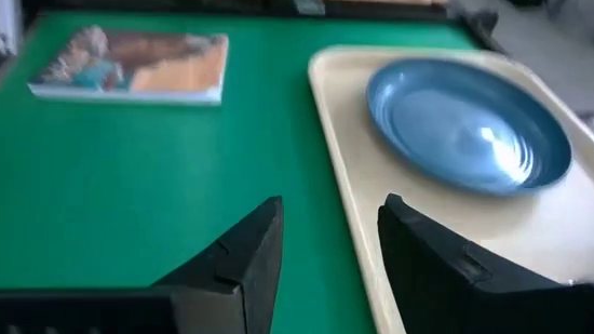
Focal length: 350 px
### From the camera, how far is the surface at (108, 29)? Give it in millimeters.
About 521 millimeters

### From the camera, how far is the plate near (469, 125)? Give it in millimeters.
About 450 millimeters

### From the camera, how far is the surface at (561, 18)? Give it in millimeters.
About 2841 millimeters

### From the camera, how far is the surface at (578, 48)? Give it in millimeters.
About 2517 millimeters

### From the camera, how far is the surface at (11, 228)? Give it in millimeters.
About 308 millimeters

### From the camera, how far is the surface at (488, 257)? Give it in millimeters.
About 67 millimeters

